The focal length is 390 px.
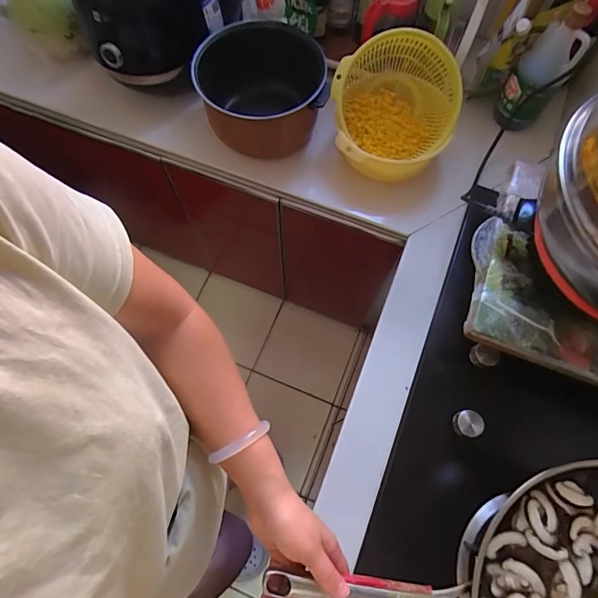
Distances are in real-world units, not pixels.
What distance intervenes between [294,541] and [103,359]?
24.7cm

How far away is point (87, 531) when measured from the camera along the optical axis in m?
0.238

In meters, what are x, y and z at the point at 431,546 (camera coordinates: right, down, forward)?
(0.228, 0.424, 0.676)

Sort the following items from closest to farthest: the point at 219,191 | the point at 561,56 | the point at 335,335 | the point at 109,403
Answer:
the point at 109,403
the point at 561,56
the point at 335,335
the point at 219,191

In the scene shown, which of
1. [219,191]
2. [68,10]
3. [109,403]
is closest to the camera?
[109,403]

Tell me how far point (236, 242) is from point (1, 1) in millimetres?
1096

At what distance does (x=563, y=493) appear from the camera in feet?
1.532

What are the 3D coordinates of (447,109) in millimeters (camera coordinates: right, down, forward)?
(278, -356, 738)

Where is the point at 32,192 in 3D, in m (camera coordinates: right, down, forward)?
(-0.156, -0.062, 0.230)

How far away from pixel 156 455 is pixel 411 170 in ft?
2.041

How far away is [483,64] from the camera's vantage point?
802 millimetres

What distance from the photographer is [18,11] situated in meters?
0.844

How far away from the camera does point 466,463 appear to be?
2.332 feet

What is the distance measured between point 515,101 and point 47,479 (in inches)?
35.80

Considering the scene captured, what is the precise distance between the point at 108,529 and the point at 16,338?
0.138m

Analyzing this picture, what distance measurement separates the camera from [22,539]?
205 mm

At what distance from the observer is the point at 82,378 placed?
23.8 cm

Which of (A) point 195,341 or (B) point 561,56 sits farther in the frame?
(B) point 561,56

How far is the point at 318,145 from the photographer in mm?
749

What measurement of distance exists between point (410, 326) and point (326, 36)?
2.374 feet

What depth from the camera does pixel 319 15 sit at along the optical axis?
790mm

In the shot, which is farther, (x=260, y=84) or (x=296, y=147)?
(x=260, y=84)

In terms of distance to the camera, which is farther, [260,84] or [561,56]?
[260,84]
